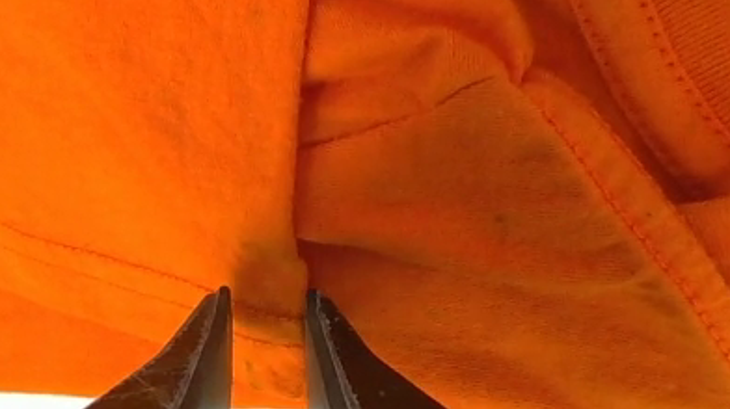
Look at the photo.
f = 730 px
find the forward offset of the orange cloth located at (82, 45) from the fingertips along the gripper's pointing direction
Around 1.6 inches to go.
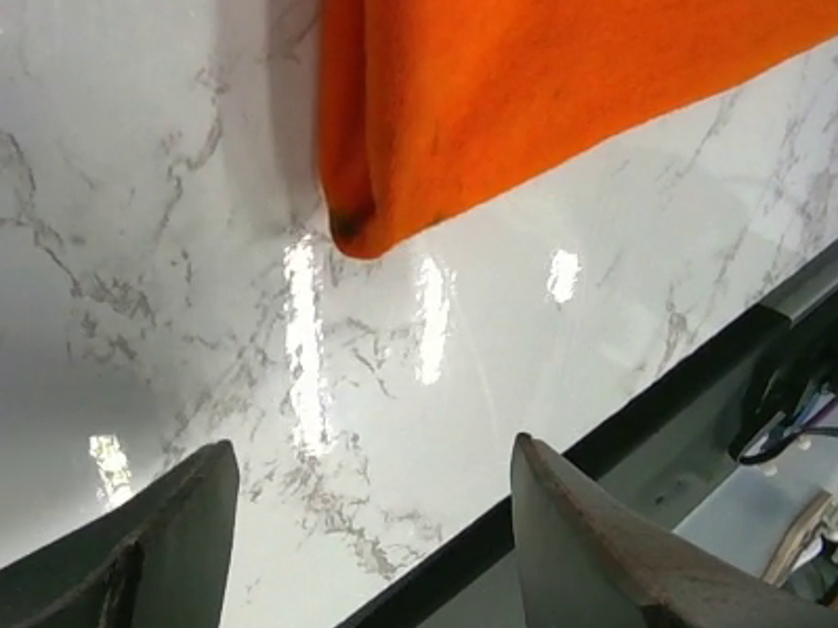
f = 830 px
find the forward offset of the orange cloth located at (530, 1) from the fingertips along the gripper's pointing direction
Around 2.0 inches to go.
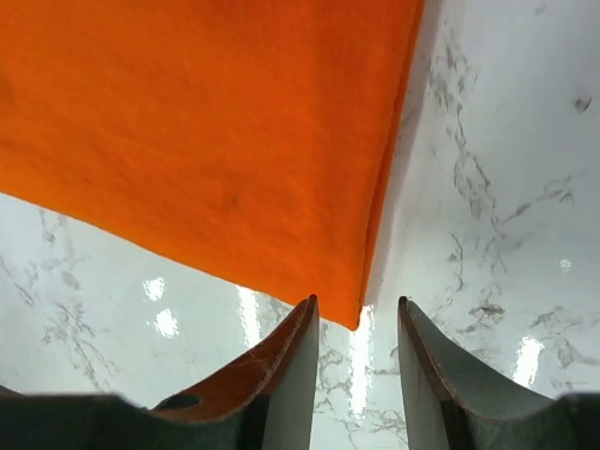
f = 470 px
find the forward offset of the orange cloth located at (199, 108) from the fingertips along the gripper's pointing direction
Around 2.5 inches to go.
